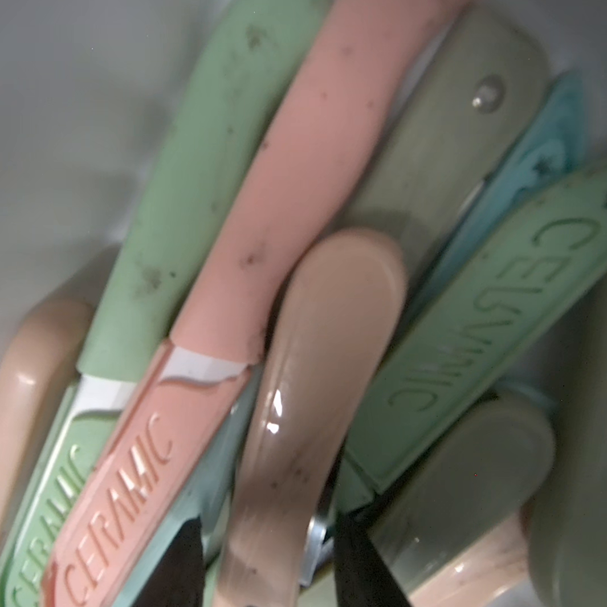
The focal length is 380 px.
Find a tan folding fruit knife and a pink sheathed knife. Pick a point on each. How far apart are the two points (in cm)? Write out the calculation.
Tan folding fruit knife: at (312, 373), depth ≈ 7.4 cm
Pink sheathed knife: at (217, 285), depth ≈ 7.4 cm
Offset across the image ≈ 2.4 cm
Depth offset = 7.4 − 7.4 = 0.0 cm
Straight-line distance = √(offset across the image² + depth offset²) = √(2.4² + 0.0²) = 2.4 cm
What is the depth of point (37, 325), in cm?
7.9
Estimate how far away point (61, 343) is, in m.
0.08
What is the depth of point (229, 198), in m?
0.08
